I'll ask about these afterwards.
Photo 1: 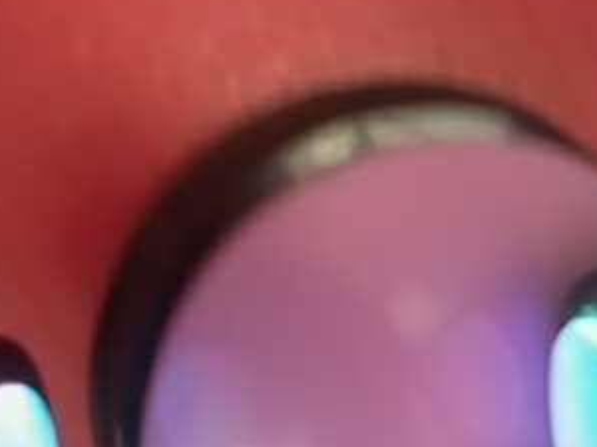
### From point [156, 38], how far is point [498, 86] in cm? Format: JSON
{"result_cm": 5.4}

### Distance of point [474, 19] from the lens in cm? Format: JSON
{"result_cm": 10.1}

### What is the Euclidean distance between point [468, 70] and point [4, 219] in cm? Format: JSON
{"result_cm": 7.4}

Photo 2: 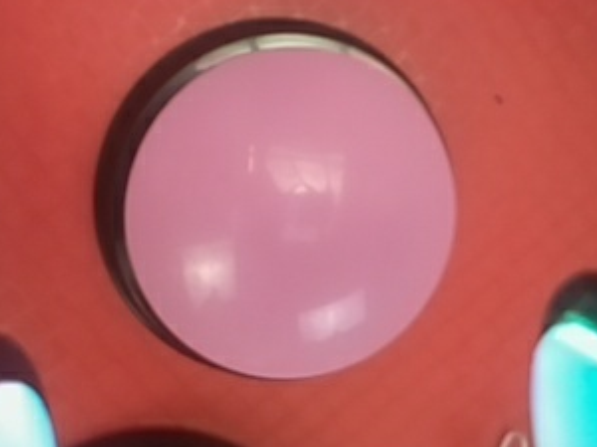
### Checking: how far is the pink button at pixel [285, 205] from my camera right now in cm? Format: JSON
{"result_cm": 13.6}

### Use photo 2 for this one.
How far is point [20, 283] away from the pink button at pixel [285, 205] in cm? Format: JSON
{"result_cm": 7.3}

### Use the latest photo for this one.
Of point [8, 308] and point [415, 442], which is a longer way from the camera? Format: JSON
{"result": "point [415, 442]"}

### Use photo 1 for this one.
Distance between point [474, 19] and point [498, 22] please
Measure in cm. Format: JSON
{"result_cm": 0.4}

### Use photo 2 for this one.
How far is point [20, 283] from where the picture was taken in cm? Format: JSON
{"result_cm": 16.2}

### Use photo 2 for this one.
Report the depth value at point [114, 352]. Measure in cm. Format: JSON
{"result_cm": 16.9}

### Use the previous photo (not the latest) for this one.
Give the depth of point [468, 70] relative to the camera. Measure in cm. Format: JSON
{"result_cm": 10.2}

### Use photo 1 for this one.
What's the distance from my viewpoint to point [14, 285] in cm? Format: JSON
{"result_cm": 9.8}

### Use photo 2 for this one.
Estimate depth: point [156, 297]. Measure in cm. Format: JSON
{"result_cm": 13.6}

